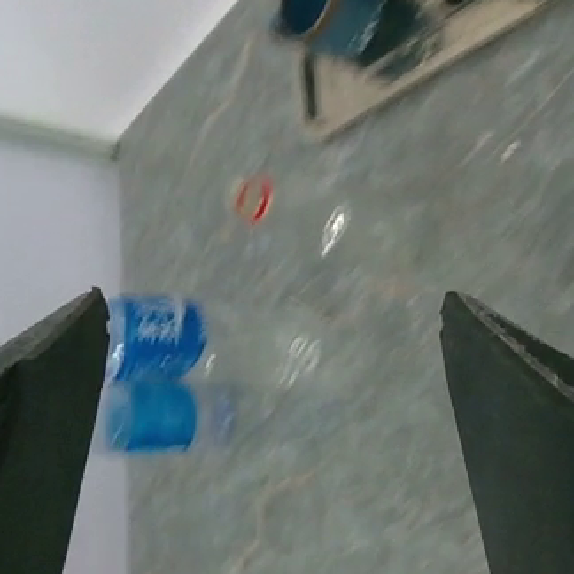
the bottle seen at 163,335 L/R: left
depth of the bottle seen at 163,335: 49.1 centimetres
